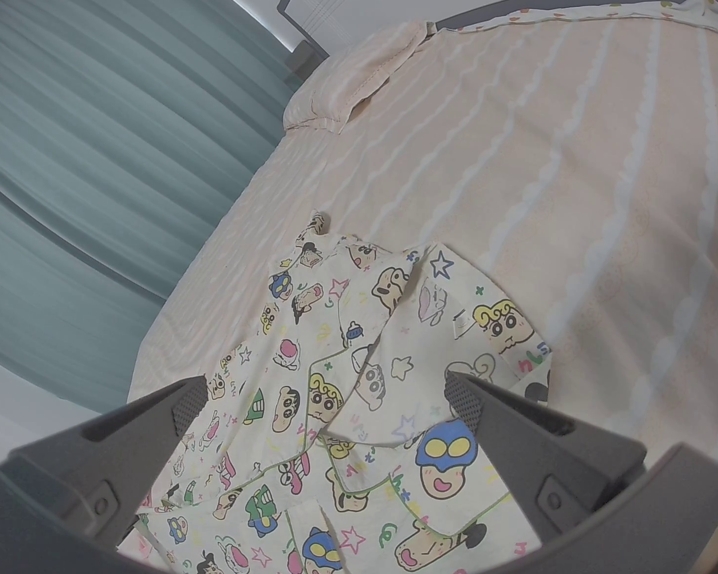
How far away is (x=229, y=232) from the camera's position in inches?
33.97

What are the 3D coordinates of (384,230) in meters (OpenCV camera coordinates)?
(0.032, -0.069, 0.315)

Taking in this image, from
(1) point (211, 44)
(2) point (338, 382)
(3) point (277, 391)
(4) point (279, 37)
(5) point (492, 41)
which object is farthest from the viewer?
(4) point (279, 37)

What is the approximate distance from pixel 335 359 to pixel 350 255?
120 mm

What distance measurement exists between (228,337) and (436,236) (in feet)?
1.358

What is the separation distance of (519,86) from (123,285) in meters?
2.012

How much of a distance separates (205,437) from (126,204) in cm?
146.0

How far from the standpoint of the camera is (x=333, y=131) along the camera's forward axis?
587mm

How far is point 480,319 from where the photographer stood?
7.60 inches

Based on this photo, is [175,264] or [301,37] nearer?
[301,37]

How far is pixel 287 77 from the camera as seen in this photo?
114.1 centimetres

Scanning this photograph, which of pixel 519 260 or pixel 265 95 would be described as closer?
pixel 519 260

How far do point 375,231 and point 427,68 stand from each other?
1.473 ft

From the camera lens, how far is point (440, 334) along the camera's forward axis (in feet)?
0.672

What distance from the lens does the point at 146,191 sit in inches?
41.91

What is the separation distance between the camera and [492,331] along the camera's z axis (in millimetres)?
183

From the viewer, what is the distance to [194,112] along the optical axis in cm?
99.9

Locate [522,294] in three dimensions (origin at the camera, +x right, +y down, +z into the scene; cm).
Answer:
(12.5, 0.8, 18.1)

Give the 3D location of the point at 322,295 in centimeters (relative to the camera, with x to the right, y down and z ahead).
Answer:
(-4.6, 1.1, 31.9)

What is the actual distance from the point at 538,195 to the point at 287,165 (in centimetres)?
76.1

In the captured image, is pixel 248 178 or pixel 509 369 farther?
pixel 248 178

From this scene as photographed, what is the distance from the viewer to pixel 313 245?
370 mm

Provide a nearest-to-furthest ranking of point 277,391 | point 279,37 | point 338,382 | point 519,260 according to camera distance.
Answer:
point 519,260, point 338,382, point 277,391, point 279,37
